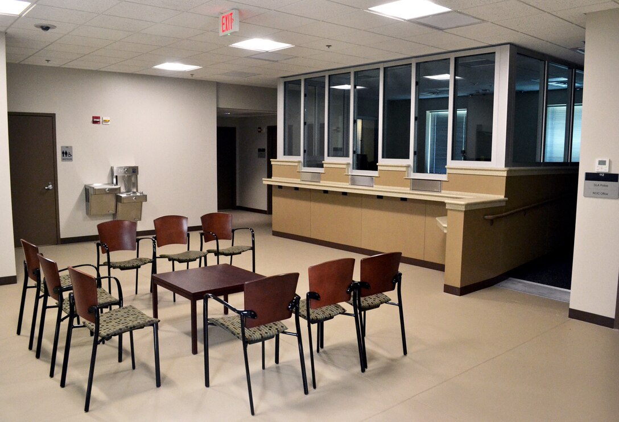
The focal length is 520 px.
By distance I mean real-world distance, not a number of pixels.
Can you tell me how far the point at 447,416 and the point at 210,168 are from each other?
7.57 metres

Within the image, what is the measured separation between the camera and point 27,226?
7918 mm

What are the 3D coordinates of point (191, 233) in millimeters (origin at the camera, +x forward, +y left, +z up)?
(9516, 2178, -415)

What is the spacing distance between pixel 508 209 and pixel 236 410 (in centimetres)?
435

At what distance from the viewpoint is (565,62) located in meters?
7.02

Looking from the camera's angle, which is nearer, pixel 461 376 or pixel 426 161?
pixel 461 376

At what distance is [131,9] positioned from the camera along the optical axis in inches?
187

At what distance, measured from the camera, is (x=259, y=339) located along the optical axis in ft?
10.3

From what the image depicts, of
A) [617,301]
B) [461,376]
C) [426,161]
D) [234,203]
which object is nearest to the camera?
[461,376]

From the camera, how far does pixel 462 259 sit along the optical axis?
5504 mm

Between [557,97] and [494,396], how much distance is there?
5218 mm

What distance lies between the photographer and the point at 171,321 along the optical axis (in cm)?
468

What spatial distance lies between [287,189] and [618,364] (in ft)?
20.0

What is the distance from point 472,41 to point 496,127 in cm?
105

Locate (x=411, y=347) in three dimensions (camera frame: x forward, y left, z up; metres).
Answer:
(4.13, -0.82, -1.09)

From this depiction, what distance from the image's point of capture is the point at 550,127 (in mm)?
7000

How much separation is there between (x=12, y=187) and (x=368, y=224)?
5373mm

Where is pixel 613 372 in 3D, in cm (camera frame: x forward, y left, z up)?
(374, -220, -117)

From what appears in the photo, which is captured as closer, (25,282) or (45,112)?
(25,282)

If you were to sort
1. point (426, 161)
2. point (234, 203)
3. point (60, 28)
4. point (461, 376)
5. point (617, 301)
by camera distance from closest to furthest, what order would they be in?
point (461, 376), point (617, 301), point (60, 28), point (426, 161), point (234, 203)

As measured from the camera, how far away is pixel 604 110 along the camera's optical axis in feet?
15.1

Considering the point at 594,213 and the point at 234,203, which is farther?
the point at 234,203

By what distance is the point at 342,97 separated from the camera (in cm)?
812
